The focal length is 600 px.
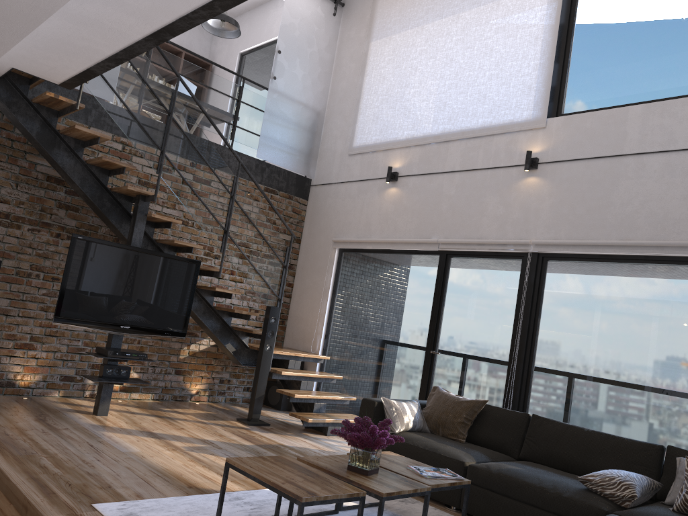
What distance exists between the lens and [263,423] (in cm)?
605

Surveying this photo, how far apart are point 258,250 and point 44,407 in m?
2.42

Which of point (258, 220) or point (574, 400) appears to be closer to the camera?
point (574, 400)

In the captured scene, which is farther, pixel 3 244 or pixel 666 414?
pixel 3 244

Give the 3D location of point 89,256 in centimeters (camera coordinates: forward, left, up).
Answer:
(499, 213, 9)

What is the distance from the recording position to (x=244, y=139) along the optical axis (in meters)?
7.23

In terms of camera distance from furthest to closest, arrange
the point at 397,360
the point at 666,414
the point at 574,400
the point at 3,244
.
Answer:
the point at 397,360, the point at 3,244, the point at 574,400, the point at 666,414

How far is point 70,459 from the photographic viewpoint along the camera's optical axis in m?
3.82

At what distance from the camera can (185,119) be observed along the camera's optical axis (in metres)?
5.52

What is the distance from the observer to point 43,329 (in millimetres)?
5659

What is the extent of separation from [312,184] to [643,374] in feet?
15.2

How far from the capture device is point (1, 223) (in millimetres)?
5379

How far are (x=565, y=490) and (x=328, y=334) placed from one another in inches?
153

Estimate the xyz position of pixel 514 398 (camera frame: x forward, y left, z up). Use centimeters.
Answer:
(524, -150, -115)

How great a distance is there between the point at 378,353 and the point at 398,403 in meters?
1.77

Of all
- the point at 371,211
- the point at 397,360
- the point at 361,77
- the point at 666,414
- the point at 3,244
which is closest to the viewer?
the point at 666,414

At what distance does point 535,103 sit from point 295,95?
3.15 metres

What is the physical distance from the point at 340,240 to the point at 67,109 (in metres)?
3.29

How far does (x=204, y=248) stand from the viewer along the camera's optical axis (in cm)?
680

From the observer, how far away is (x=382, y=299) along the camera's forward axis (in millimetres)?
6632

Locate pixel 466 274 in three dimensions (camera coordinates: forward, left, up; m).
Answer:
(5.91, -1.22, -0.07)

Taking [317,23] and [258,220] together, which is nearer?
[258,220]

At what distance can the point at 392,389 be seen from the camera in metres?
6.30
